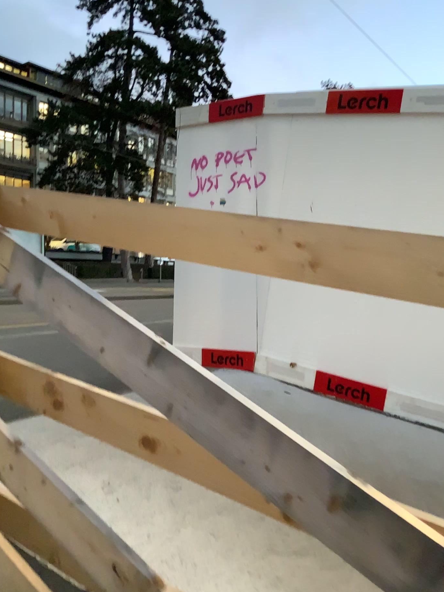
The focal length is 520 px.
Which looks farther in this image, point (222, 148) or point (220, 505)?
point (222, 148)

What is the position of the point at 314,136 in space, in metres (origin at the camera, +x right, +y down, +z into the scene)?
(0.66, -1.13, 3.66)

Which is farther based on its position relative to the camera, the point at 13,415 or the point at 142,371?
the point at 13,415

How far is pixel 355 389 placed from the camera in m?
3.53

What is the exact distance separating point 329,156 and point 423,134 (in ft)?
2.10

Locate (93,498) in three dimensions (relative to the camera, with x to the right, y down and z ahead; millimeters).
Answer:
(-468, 738, 1887)

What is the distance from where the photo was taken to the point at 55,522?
1.24 m

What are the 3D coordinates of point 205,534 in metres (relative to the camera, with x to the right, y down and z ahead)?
(-0.06, 0.83, 1.80)

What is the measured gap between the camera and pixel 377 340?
349cm

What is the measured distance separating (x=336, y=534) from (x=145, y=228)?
805 mm

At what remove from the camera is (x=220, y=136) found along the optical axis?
406 centimetres

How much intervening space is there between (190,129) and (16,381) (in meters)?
3.14

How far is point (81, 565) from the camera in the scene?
1191mm

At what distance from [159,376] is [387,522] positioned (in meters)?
0.49

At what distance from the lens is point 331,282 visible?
1048 mm

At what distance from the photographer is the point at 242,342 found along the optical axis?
13.4 ft

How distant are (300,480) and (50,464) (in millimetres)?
1405

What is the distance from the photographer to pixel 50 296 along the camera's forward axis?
120 centimetres

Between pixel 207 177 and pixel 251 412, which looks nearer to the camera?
pixel 251 412

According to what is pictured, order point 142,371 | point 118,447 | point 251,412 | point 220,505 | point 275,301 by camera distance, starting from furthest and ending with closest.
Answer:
point 275,301 → point 220,505 → point 118,447 → point 142,371 → point 251,412

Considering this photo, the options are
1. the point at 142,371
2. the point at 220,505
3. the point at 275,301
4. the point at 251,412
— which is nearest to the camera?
the point at 251,412

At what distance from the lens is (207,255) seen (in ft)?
3.96

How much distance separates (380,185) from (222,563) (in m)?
2.60
